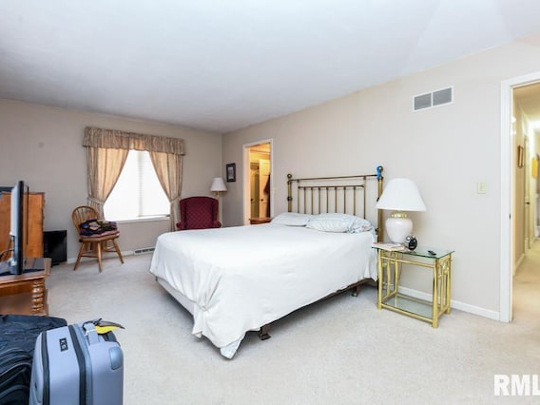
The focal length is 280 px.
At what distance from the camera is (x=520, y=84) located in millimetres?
2255

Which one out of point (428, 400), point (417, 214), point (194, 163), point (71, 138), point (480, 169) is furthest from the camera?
point (194, 163)

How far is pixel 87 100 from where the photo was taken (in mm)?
3969

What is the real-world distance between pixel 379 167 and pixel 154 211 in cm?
411

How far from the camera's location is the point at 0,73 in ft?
10.2

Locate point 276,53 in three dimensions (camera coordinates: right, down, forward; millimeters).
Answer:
(62, -1367, 2570)

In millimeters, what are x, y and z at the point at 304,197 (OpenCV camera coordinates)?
(537, -80, 4248)

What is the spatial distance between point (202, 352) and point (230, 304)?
44 centimetres

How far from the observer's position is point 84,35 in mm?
2322

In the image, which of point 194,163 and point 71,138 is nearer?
point 71,138

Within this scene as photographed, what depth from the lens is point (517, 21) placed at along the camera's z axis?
2.01 meters

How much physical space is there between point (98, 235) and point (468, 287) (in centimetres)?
463

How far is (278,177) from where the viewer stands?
4.70m

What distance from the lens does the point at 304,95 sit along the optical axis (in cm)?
364

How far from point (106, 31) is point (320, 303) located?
303 cm

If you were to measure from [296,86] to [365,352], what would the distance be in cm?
283

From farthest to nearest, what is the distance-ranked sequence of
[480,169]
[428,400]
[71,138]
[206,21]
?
1. [71,138]
2. [480,169]
3. [206,21]
4. [428,400]

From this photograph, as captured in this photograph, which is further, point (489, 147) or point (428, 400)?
point (489, 147)

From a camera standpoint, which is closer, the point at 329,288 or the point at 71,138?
the point at 329,288

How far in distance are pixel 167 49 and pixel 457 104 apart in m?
2.74

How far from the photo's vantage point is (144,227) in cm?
520

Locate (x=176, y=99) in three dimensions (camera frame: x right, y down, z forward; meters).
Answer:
(-1.27, -1.41, 3.88)

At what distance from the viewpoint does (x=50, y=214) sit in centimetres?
438
